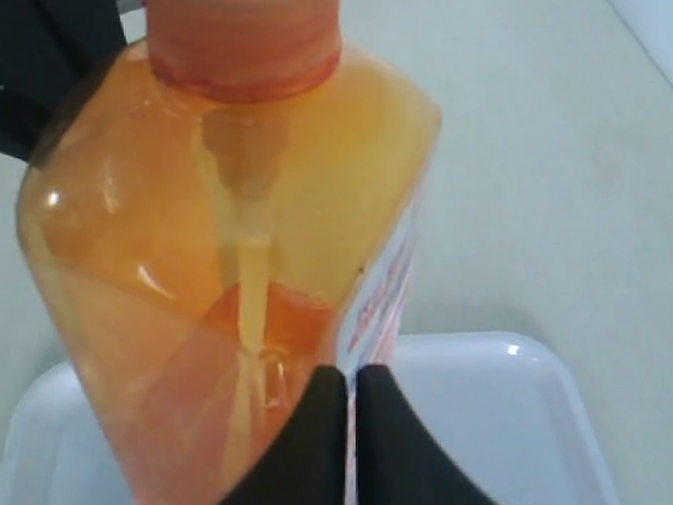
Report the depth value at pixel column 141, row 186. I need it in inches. Estimated at 4.7 inches.
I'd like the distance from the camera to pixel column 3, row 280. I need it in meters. About 0.349 meters from the camera.
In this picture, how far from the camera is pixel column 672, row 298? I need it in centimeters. 37.4 centimeters from the camera.
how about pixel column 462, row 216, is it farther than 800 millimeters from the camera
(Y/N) N
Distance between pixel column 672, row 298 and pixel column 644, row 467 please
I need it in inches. My estimate is 4.4 inches.
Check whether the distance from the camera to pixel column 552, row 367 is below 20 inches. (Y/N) Y
